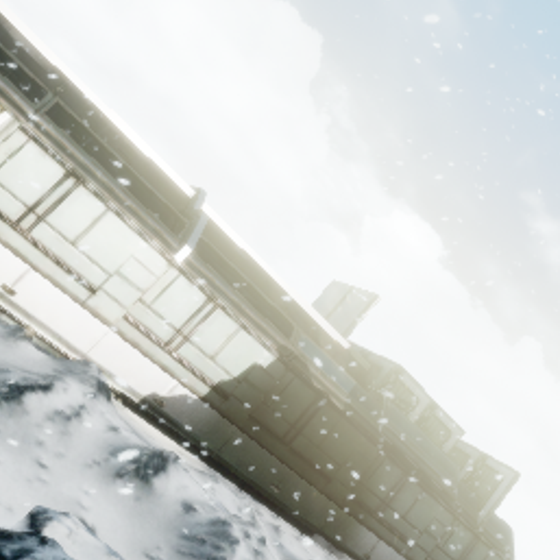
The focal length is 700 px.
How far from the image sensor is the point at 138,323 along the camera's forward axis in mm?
15272

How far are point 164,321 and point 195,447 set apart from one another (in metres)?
2.95

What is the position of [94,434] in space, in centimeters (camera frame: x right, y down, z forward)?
(-267, 242, 1150)

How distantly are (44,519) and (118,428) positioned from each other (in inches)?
124

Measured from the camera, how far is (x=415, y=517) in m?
18.6

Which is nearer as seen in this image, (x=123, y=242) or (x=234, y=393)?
(x=123, y=242)

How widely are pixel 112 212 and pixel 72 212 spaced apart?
682 mm

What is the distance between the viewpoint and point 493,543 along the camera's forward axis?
2032 cm

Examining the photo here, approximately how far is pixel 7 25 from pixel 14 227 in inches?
190

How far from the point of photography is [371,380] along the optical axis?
2055cm

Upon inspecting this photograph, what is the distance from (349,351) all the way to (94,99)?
30.4 ft

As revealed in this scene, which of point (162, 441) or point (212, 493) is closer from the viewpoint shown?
point (212, 493)

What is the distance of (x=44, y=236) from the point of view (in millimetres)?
14457

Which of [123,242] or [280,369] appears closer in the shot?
[123,242]

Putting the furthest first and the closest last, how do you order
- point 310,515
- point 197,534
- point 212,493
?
point 310,515 → point 212,493 → point 197,534

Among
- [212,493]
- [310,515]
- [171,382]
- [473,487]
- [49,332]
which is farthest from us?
[473,487]

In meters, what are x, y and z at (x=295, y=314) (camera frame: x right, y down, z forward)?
(0.57, 1.00, 19.18)

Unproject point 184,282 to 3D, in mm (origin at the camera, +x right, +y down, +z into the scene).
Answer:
(-1816, 109, 15475)

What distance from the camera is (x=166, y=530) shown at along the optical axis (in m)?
10.8

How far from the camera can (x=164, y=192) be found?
57.3ft

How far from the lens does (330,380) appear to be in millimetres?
17812

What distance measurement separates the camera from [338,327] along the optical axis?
24126 millimetres

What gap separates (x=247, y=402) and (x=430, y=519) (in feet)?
22.0
